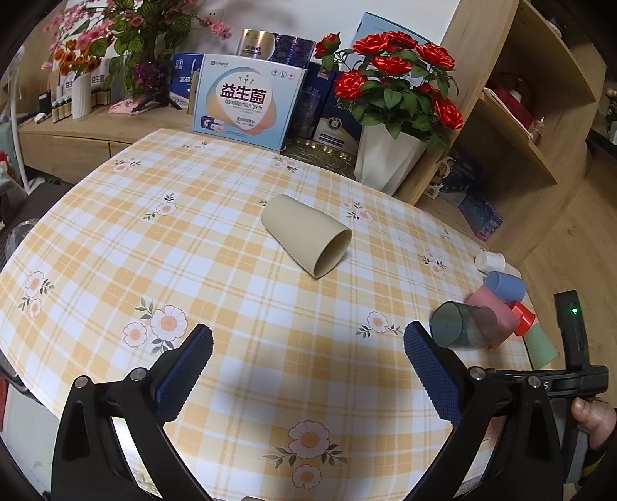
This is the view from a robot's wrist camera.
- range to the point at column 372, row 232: 41 centimetres
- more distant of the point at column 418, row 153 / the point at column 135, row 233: the point at column 418, row 153
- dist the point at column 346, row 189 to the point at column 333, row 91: 37 centimetres
